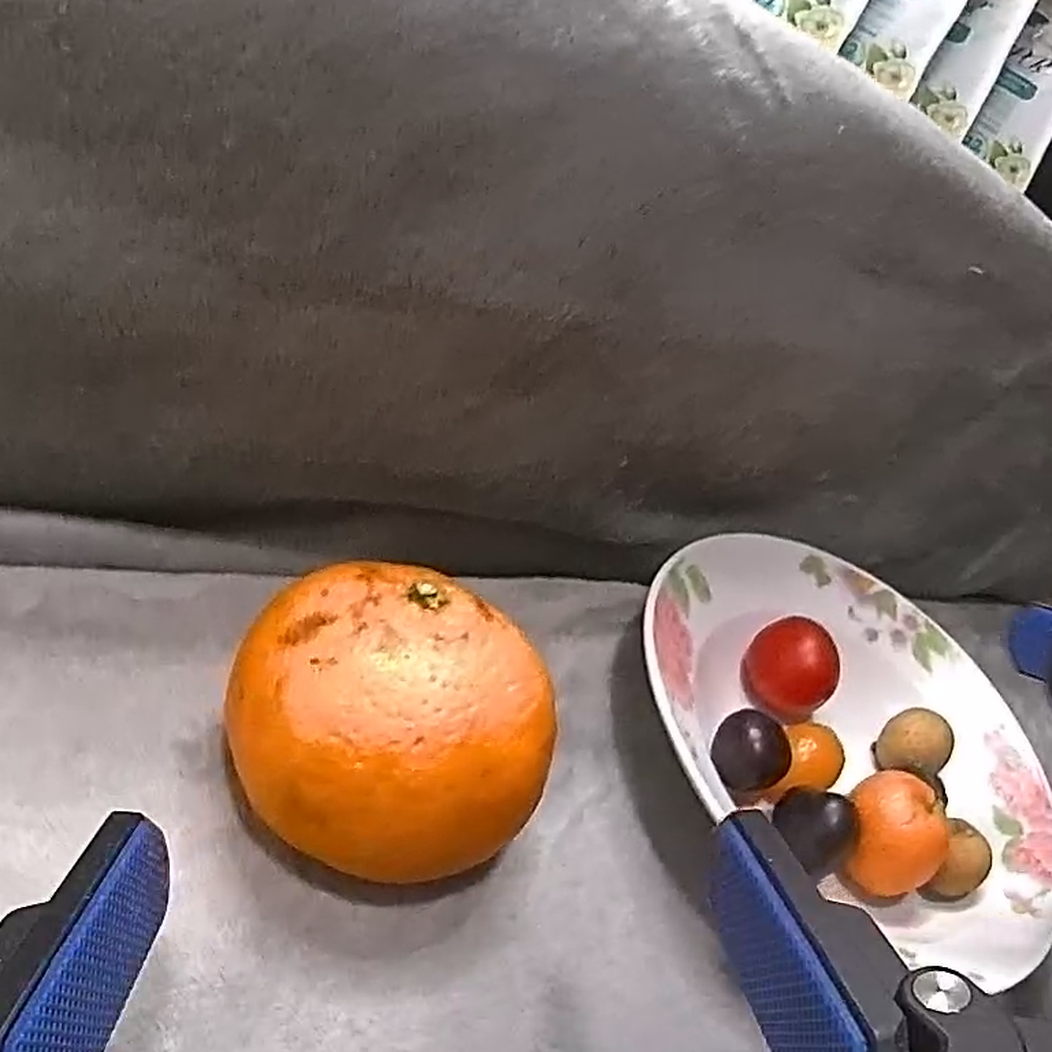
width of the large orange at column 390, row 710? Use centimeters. 6.9cm.
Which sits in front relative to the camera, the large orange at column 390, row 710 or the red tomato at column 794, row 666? The large orange.
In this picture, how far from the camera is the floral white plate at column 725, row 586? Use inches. 10.9in.
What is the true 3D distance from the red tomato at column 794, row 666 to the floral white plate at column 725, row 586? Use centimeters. 3.8cm.
